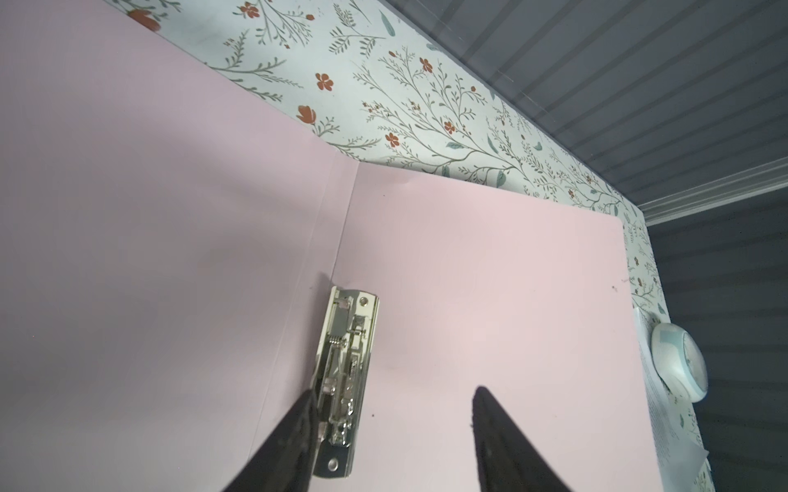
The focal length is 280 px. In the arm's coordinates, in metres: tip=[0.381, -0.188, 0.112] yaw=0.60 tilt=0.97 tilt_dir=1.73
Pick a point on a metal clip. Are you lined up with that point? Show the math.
Metal clip: at (347, 374)
Spot straight below the gripper: (309, 387)
Error right in the image ≈ 0.019 m
Error up in the image ≈ 0.006 m
Image right, in the arm's axes = (cos(yaw), sin(yaw)) = (cos(0.60), sin(0.60)) = (0.825, 0.565)
Image up, in the arm's axes = (-sin(yaw), cos(yaw)) = (-0.565, 0.825)
Move = error right × image right + error up × image up = 0.019 × (0.825, 0.565) + 0.006 × (-0.565, 0.825) = (0.012, 0.016) m
Goal = tip + move = (0.381, -0.188) + (0.012, 0.016) = (0.393, -0.172) m
Length of the move = √(0.012² + 0.016²) = 0.02000 m
Lined up (within 0.02 m)? 0.02000 ≥ 0.02, so no
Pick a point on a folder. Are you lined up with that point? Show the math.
Folder: at (491, 277)
Spot straight below the gripper: (309, 387)
Error right in the image ≈ 0.110 m
Error up in the image ≈ 0.067 m
Image right, in the arm's axes = (cos(yaw), sin(yaw)) = (cos(0.60), sin(0.60)) = (0.825, 0.565)
Image up, in the arm's axes = (-sin(yaw), cos(yaw)) = (-0.565, 0.825)
Move = error right × image right + error up × image up = 0.110 × (0.825, 0.565) + 0.067 × (-0.565, 0.825) = (0.053, 0.117) m
Goal = tip + move = (0.381, -0.188) + (0.053, 0.117) = (0.434, -0.071) m
Length of the move = √(0.053² + 0.117²) = 0.128 m
Lined up (within 0.02 m)? 0.128 ≥ 0.02, so no
